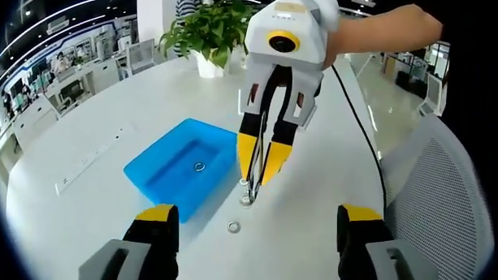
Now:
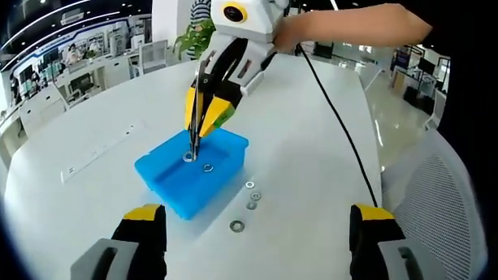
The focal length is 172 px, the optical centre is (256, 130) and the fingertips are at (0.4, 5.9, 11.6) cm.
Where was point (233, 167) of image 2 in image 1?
[225, 164]
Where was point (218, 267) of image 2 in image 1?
[218, 270]
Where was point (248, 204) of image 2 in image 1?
[243, 202]
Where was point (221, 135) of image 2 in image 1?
[210, 131]
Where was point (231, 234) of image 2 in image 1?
[228, 234]
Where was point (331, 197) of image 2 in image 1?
[328, 191]
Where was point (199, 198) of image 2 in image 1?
[192, 199]
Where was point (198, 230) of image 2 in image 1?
[194, 232]
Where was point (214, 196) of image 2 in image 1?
[208, 196]
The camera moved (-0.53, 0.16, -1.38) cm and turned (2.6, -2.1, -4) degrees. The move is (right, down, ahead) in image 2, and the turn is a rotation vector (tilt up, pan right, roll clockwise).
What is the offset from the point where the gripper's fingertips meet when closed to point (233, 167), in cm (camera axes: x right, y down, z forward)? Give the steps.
In image 1: (225, 164)
Lens distortion: small
Without the rotation = (225, 164) rotated by (-2.6, 2.1, 4) degrees = (229, 170)
Shift in x = 229 - 233 = -4 px, too small to triangulate
Estimated depth ≈ 28.0 cm
Right of the camera ≈ -3.8 cm
Down from the camera ≈ 6.3 cm
From the fingertips = (right, down, depth) - fingertips = (-3.8, 6.3, 28.0) - (0.4, 5.9, 11.6) = (-4.2, 0.4, 16.4) cm
Between the fingers? no
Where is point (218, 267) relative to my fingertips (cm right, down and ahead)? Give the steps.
In image 1: (218, 270)
Lens distortion: too large to triangulate
Estimated depth ≈ 15.6 cm
Right of the camera ≈ -4.6 cm
Down from the camera ≈ 16.8 cm
From the fingertips = (right, down, depth) - fingertips = (-4.6, 16.8, 15.6) - (0.4, 5.9, 11.6) = (-5.0, 10.9, 4.0) cm
Between the fingers? no
